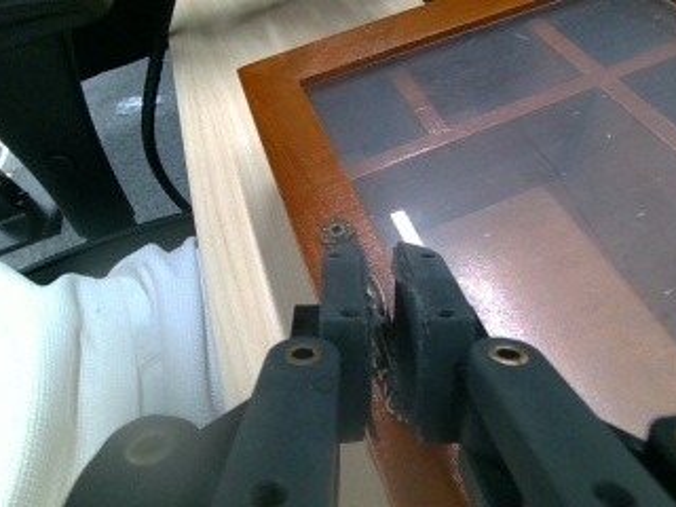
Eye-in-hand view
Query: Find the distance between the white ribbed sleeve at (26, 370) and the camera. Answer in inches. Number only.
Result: 9.7
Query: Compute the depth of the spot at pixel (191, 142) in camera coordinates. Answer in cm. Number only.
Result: 29.1
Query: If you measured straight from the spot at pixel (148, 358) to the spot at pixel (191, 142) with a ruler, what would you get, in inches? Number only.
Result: 5.5
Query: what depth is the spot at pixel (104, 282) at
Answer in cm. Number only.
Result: 34.2
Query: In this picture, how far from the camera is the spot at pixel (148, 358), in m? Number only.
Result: 0.291
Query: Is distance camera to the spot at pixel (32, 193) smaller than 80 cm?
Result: nope
